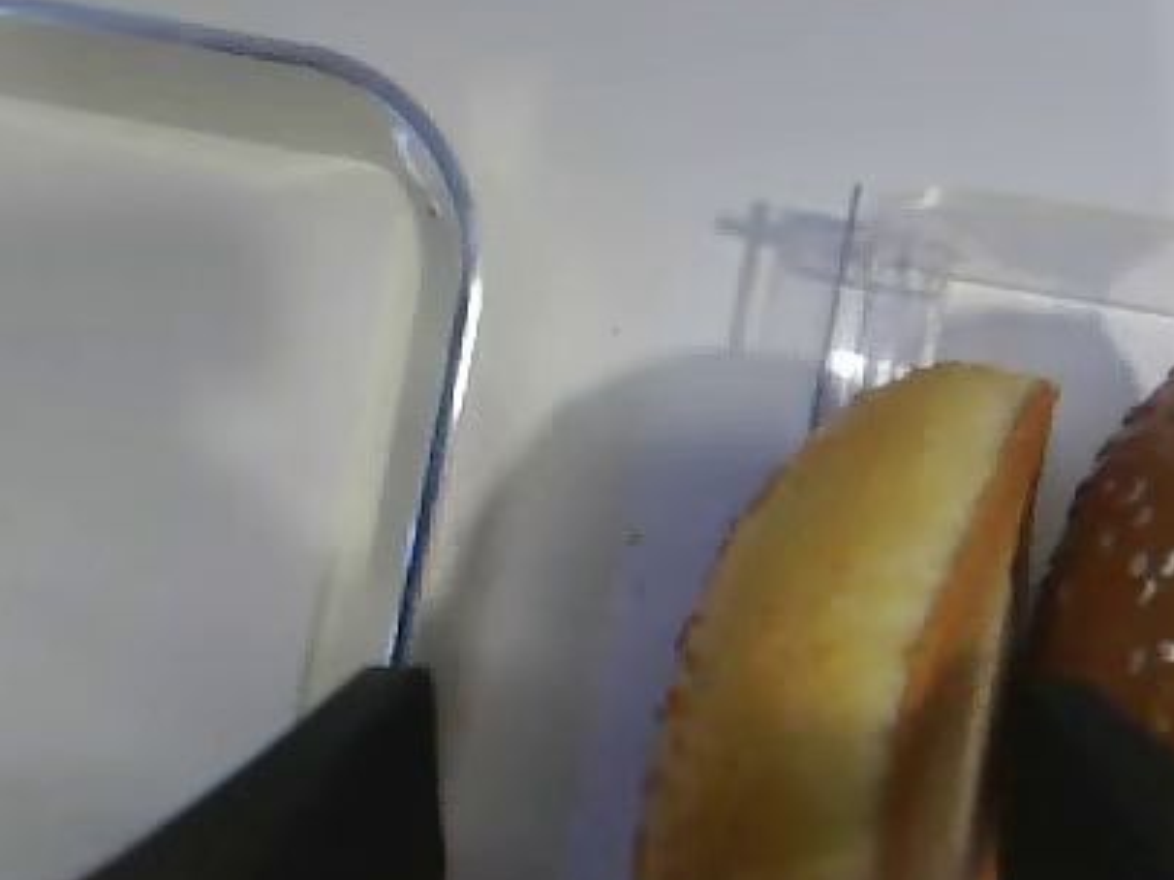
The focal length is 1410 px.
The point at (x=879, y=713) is 9.6 centimeters above the table.
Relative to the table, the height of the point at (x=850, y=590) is 9.2 centimeters.
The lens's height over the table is 21.4 centimeters.
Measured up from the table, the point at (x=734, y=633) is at 8.8 centimeters.
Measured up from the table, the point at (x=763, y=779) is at 9.5 centimeters.
